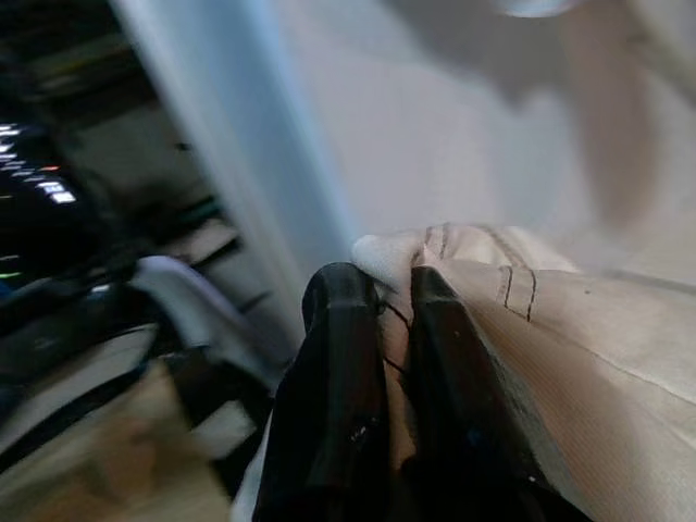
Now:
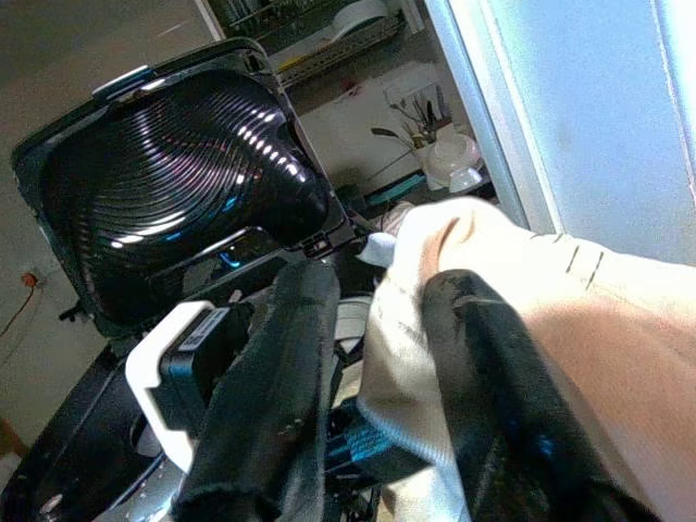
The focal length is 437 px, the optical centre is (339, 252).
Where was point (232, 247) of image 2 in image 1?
out of view
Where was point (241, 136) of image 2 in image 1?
out of view
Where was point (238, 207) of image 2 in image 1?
out of view
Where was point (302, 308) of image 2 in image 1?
on the gripper
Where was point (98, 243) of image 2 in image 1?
out of view
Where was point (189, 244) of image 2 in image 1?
out of view
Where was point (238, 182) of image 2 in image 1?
out of view
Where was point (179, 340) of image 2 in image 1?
out of view
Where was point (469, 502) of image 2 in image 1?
on the gripper
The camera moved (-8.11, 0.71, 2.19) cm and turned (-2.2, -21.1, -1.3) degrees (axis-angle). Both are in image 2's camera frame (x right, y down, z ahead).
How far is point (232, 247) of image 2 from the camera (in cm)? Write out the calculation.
In image 1: out of view, so can't triangulate
Estimated depth: about 76.9 cm
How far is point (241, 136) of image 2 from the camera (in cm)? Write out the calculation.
In image 1: out of view, so can't triangulate
Estimated depth: about 69.6 cm
